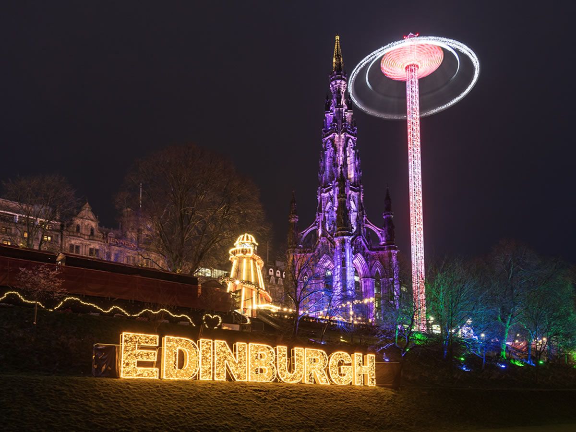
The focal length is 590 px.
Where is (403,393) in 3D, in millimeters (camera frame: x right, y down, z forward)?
(7053, 10791, 35969)

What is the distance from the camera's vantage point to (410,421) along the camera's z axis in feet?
104

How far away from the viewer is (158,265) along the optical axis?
5569 cm

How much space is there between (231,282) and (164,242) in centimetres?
856

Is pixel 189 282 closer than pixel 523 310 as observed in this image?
Yes

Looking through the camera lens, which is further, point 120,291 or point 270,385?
point 120,291

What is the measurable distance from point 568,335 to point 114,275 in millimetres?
56347

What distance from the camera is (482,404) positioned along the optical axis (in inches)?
1499

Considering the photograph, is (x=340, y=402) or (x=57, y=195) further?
(x=57, y=195)

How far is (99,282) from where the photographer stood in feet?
126

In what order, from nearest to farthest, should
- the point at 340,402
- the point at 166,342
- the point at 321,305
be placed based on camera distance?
the point at 166,342, the point at 340,402, the point at 321,305

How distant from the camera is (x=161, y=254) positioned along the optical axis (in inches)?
2232

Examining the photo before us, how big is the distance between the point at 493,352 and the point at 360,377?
4233 centimetres

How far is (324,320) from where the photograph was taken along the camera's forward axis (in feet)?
196

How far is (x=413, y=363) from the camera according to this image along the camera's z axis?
52969 mm

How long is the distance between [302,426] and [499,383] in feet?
114

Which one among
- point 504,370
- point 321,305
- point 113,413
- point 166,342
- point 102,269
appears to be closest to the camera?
point 113,413

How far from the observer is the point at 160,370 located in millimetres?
26000

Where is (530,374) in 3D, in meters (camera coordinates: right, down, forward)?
(25.39, 16.55, 61.88)

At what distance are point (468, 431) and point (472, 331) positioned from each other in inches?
1545

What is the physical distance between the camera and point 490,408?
38.0 metres

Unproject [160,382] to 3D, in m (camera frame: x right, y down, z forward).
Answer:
(-5.46, 7.14, 25.31)

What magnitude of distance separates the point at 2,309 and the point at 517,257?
58183mm
